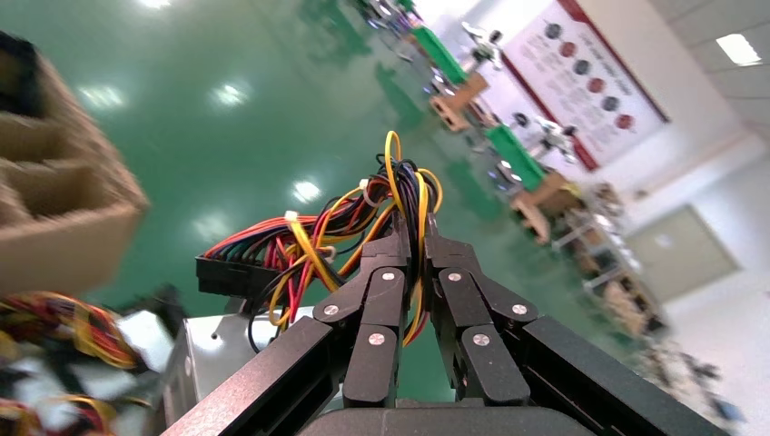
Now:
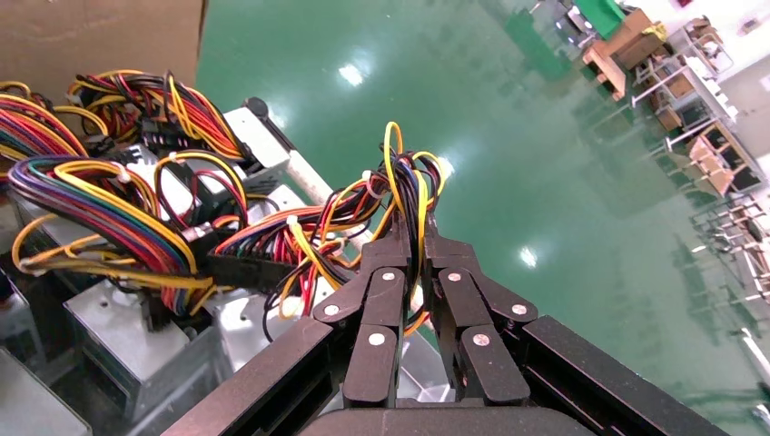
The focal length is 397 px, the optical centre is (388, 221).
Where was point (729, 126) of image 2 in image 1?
[636, 275]
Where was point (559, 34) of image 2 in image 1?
[492, 181]
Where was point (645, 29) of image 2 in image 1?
[561, 186]
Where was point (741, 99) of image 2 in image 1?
[642, 253]
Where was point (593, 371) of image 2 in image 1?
on the gripper
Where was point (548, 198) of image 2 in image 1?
hidden
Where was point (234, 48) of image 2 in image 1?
[187, 171]
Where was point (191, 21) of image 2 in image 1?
[122, 228]
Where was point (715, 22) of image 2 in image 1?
[615, 188]
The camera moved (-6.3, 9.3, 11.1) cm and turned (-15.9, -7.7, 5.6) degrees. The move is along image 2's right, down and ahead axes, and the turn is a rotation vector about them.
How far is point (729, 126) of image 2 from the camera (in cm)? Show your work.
Same point in image 1: (636, 275)
Lens distortion: small
Corrected for the turn = (636, 275) rotated by (15.9, 7.7, -5.6) degrees = (720, 134)
Parallax in x = 720 - 729 = -9 px, too small to triangulate
Depth ≈ 517.3 cm
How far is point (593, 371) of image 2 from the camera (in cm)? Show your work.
Same point in image 1: it moves with the camera, so can't triangulate
Depth ≈ 8.1 cm
